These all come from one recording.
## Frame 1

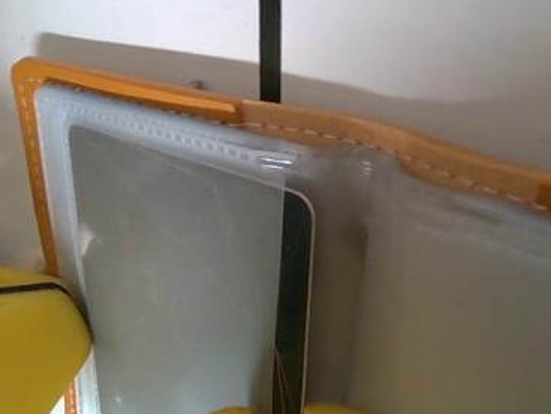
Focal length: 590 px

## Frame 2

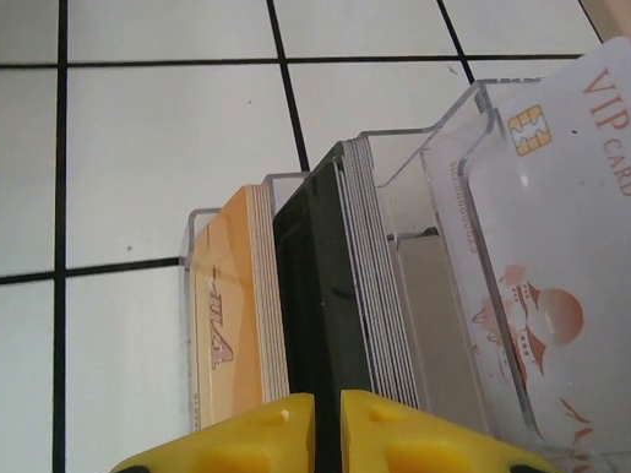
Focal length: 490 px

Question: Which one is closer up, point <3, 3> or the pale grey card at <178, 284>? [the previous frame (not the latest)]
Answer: The pale grey card at <178, 284>.

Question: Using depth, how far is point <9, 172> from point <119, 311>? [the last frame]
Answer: 7.4 cm.

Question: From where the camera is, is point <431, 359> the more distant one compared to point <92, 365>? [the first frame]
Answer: No.

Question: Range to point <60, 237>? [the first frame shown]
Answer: 11.8 cm.

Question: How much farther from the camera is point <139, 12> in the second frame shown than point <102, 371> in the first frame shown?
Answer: 11.5 cm.

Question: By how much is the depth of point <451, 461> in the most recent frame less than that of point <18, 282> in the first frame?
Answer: 5.4 cm.

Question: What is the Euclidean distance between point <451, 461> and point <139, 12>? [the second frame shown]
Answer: 24.3 cm.

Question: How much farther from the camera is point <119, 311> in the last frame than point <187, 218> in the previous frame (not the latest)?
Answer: 8.4 cm.

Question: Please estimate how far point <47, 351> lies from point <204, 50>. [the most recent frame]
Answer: 15.0 cm.

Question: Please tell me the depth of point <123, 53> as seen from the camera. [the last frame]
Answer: 22.4 cm.

